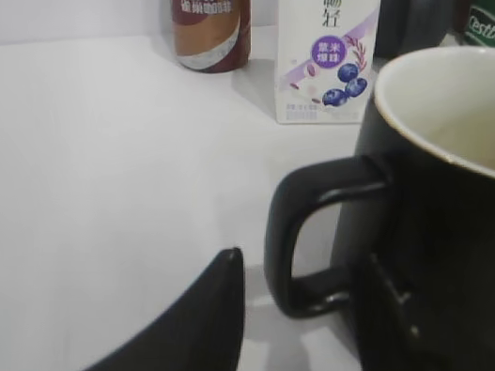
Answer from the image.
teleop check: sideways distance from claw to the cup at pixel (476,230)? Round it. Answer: 4 centimeters right
